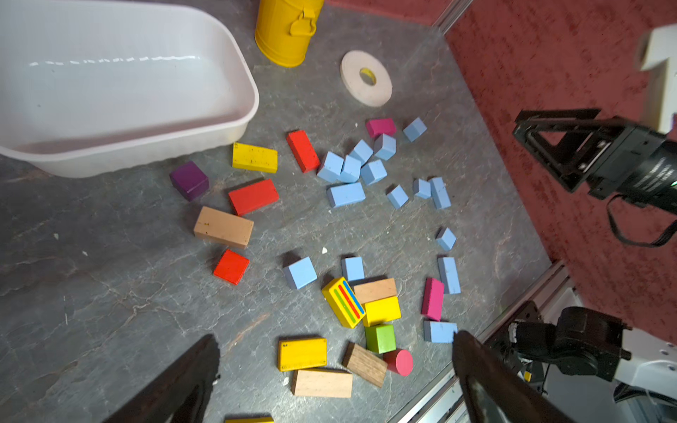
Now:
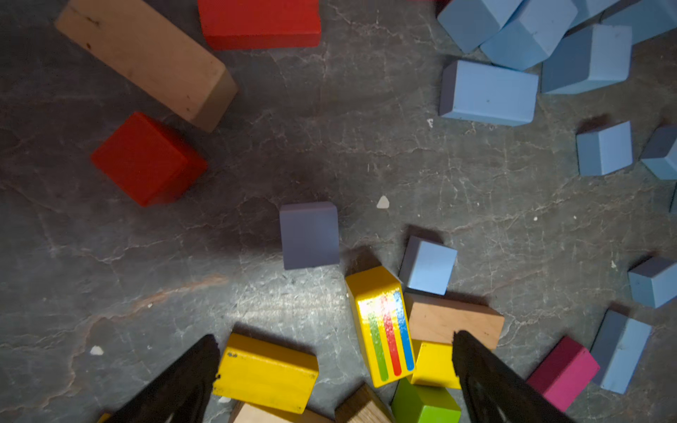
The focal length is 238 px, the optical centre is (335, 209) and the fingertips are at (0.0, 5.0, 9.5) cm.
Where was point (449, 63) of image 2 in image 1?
[328, 188]
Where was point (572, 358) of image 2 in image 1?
[431, 285]
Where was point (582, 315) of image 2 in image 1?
[428, 265]
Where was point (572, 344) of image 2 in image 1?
[429, 280]
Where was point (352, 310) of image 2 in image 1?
[329, 302]
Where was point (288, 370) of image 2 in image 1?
[313, 342]
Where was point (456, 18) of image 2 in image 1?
[323, 174]
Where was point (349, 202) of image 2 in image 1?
[310, 255]
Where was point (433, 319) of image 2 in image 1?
[365, 290]
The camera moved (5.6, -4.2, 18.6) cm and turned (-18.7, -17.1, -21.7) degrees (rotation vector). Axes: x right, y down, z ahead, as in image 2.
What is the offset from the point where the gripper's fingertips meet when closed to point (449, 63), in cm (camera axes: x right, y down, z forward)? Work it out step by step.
Same point in image 1: (328, 188)
Lens distortion: small, but non-square pixels can throw off triangulation
Depth ≈ 15.7 cm
Right of the camera ≈ 7.5 cm
Down from the camera ≈ -9.1 cm
Offset = (right, down, depth) - fingertips = (7.5, -9.1, 15.7) - (0.0, 5.0, 9.5) = (7.5, -14.1, 6.2) cm
Would closing now pinch that exact spot? no
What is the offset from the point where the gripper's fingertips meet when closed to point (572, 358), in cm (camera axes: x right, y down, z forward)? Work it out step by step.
Same point in image 1: (431, 285)
Lens distortion: small
Without the rotation = (431, 285) rotated by (18.7, 17.1, 21.7) degrees = (488, 258)
Shift in y = 258 - 358 = -100 px
Pixels from centre = 258 - 209 = 49 px
Depth = (focal length · move down - pixels from centre · move ahead) / shift = (238 · (-4.2) - 49 · 18.6) / (-100) = (-999.6 - 911.4) / (-100) = -1911 / (-100) = 19.1 cm
Right of the camera ≈ 19.1 cm
Down from the camera ≈ 11.2 cm
Offset = (right, down, depth) - fingertips = (19.1, 11.2, 19.1) - (0.0, 5.0, 9.5) = (19.1, 6.2, 9.6) cm
Would closing now pinch that exact spot? no
